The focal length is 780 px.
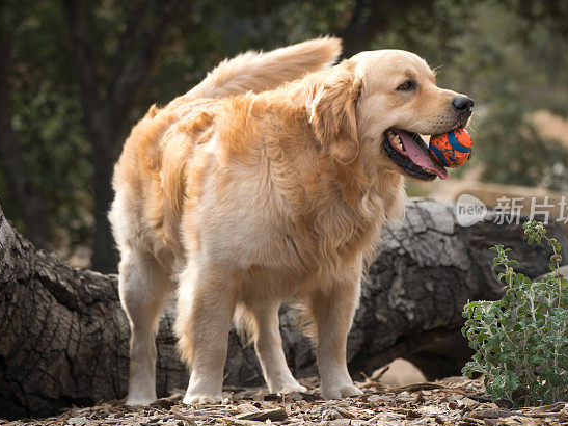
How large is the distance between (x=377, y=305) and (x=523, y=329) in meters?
1.99

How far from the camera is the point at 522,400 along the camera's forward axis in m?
3.46

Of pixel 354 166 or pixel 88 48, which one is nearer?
pixel 354 166

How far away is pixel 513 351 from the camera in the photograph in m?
3.34

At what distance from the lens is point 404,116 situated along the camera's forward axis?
382 cm

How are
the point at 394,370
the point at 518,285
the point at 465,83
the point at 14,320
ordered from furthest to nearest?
the point at 465,83, the point at 394,370, the point at 14,320, the point at 518,285

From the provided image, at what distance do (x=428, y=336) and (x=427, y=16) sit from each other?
655cm

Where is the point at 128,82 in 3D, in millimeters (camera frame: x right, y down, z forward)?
(-1883, -1575, 9410)

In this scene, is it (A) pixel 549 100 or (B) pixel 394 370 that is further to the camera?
(A) pixel 549 100

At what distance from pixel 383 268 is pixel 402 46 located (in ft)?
21.2

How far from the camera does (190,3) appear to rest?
9147 millimetres

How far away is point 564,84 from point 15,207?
30.3 meters

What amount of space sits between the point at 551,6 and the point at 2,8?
23.6 ft

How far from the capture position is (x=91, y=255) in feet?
32.4

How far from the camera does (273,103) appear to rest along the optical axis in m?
4.09

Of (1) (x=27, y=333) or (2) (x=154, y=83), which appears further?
(2) (x=154, y=83)

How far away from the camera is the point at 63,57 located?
10671 mm

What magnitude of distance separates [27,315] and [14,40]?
7.20m

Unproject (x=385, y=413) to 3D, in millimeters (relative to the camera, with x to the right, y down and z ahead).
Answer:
(448, 880, 3452)

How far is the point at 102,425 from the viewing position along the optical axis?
3364 millimetres

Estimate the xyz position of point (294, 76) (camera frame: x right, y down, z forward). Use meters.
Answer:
(0.07, -0.87, 4.98)

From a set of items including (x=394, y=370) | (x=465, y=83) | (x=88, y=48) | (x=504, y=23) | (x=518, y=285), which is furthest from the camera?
(x=504, y=23)

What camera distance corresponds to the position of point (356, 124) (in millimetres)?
3868
